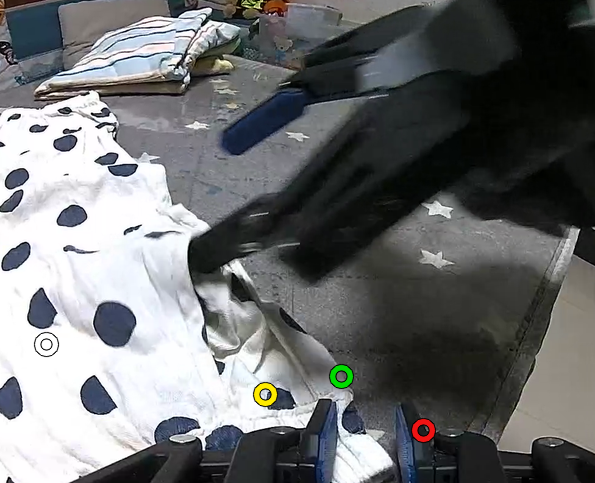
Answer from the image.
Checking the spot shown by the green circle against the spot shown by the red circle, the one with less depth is the spot shown by the red circle.
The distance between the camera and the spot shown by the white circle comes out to 0.175 m.
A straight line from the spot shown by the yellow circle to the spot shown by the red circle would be 0.071 m long.
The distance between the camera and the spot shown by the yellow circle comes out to 0.166 m.
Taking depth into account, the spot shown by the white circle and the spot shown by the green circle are 0.130 m apart.
